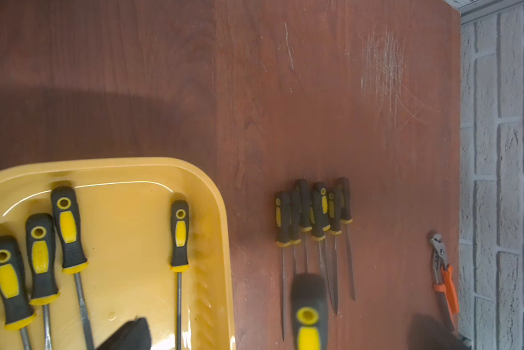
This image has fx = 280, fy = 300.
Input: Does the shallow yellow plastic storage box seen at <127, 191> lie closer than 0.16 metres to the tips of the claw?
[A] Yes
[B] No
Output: B
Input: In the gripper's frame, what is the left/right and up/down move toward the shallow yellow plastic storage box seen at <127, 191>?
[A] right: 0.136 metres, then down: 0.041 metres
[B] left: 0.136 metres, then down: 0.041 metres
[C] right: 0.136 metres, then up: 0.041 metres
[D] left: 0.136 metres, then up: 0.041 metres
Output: B
